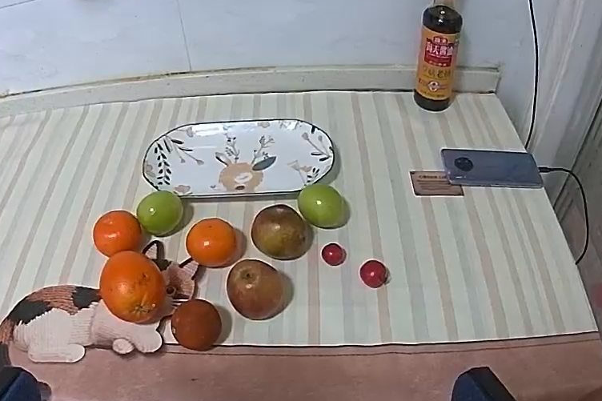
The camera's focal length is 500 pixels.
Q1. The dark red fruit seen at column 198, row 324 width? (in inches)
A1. ~2.2 in

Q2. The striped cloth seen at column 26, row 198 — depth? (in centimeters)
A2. ~73.7 cm

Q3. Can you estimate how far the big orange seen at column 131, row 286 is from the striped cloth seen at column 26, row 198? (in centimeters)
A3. ~32.4 cm

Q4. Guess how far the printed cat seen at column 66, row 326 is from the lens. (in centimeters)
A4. ~58.0 cm

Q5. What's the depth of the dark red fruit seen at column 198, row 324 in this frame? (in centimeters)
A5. ~52.0 cm

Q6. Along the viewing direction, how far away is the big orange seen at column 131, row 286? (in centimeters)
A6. ~53.3 cm

